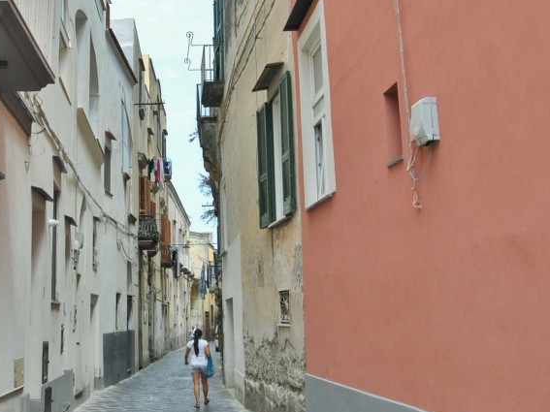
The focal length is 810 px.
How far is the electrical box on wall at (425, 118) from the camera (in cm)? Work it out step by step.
Endpoints: (422, 97), (426, 145)
True size ~ 31.0 cm
Size in pixels = sqrt((426 - 422)**2 + (145 - 97)**2) = 48 px
Depth = focal length * true size / size in pixels = 810 * 31.0 / 48 = 523.1 cm
